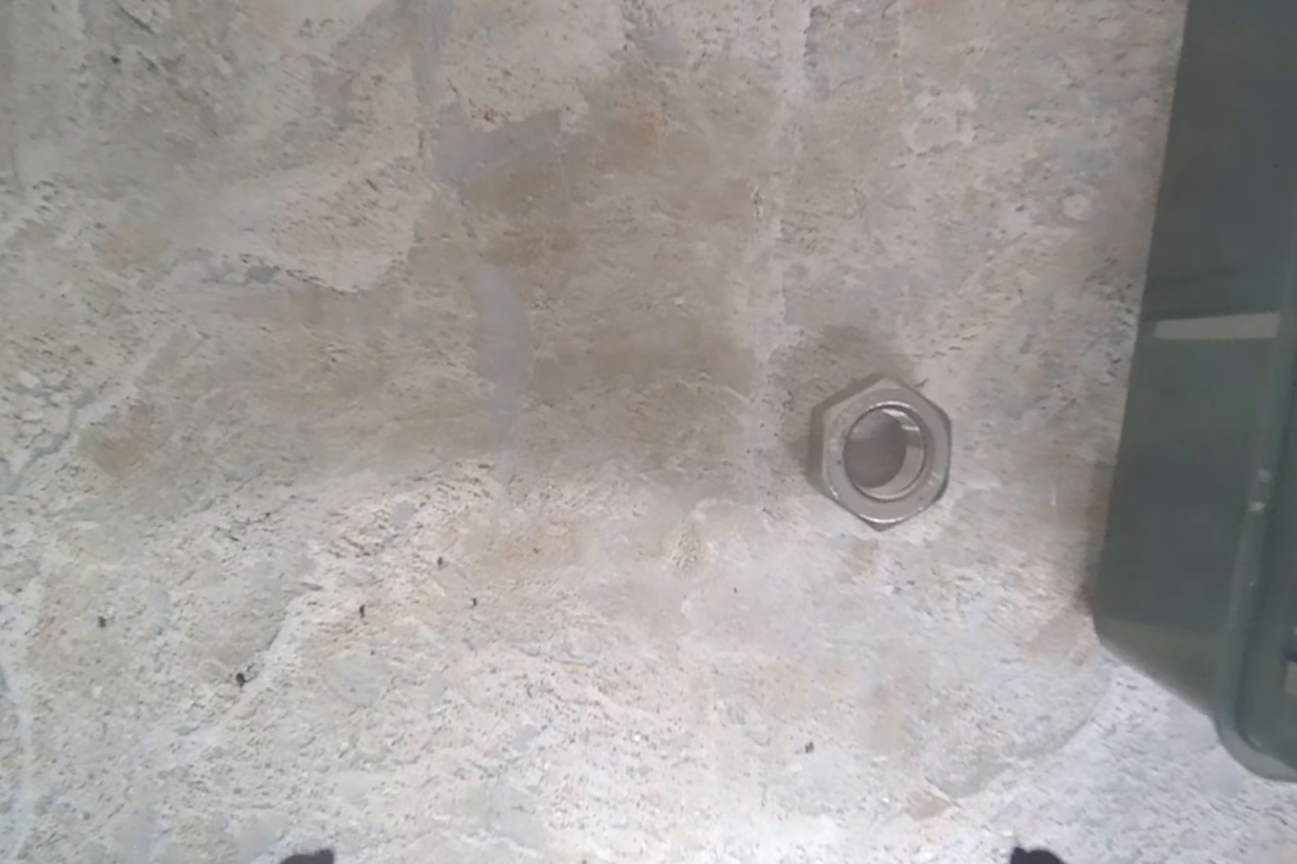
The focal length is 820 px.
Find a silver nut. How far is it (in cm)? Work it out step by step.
Pixel: (876, 435)
Edge pixels: (819, 486), (945, 417)
Apparent span = √((945 − 819)² + (486 − 417)²) = 144 px
Real span ≈ 2.8 cm
Depth = focal length × real span / apparent span = 820 × 2.8 / 144 = 15.9 cm
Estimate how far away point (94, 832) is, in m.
0.156
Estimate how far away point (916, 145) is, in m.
0.157
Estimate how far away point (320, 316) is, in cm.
15.2
